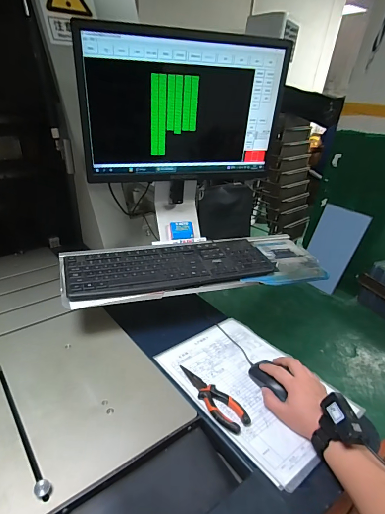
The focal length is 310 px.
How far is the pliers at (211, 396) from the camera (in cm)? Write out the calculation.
Edge pixels: (179, 367), (248, 426)
Physical size parallel to the image plane ≈ 15.7 cm
Apparent size = sqrt((248 - 179)^2 + (426 - 367)^2) = 91 px
Depth = focal length * physical size / apparent size = 310 * 15.7 / 91 = 53.5 cm
